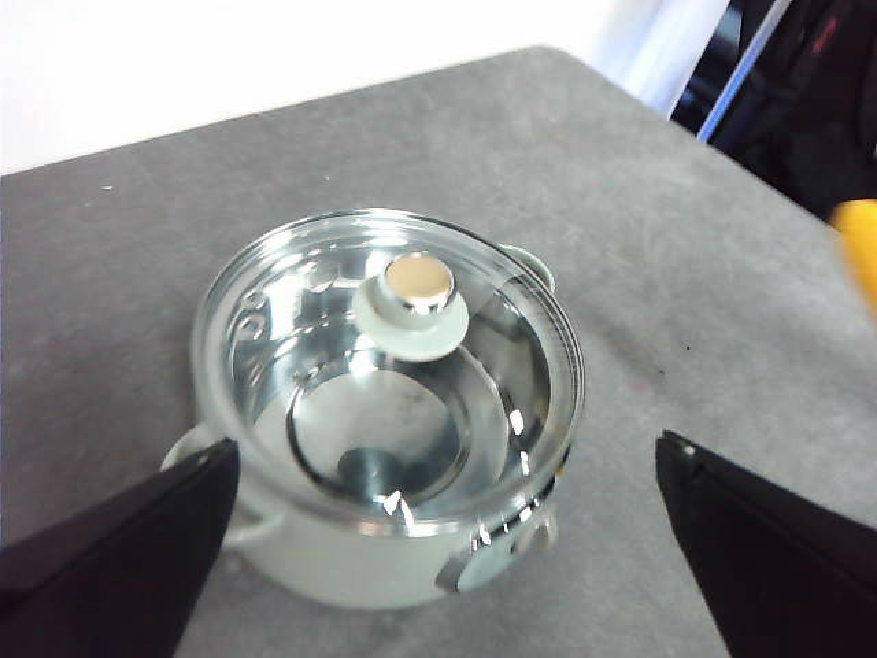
the lid left/right of gripper: left
distance from camera to the lid: 518 millimetres
